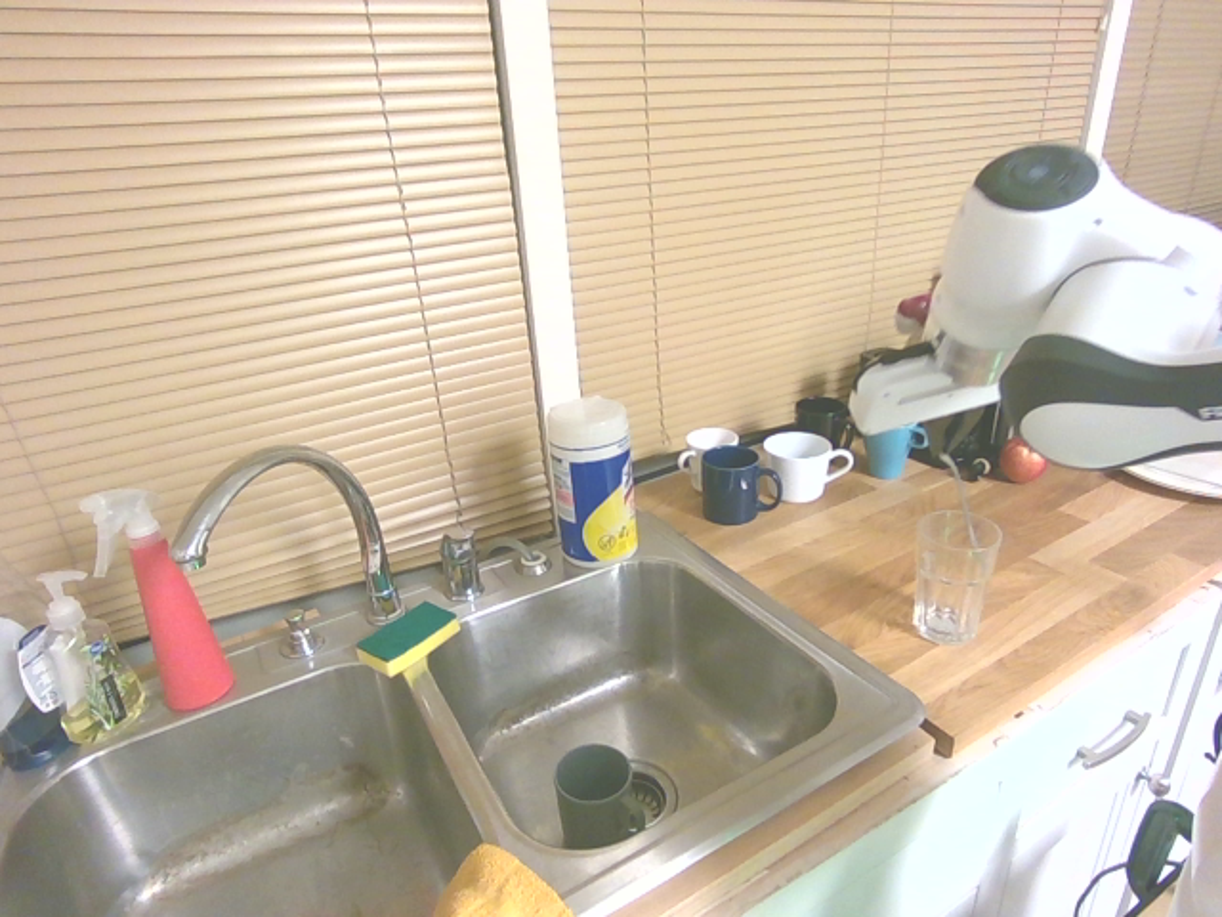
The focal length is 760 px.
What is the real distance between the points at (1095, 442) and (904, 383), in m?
0.22
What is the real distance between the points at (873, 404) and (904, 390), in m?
0.03
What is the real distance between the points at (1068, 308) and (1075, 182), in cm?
7.9
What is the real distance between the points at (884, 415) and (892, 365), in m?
0.06
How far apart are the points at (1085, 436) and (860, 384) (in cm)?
23.5
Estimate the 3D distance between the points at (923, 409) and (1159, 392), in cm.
30.0
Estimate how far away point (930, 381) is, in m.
0.64
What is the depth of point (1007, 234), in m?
0.49
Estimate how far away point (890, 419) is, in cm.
67.8
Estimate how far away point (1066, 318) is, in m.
0.47
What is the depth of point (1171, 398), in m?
0.37
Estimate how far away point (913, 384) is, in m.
0.64
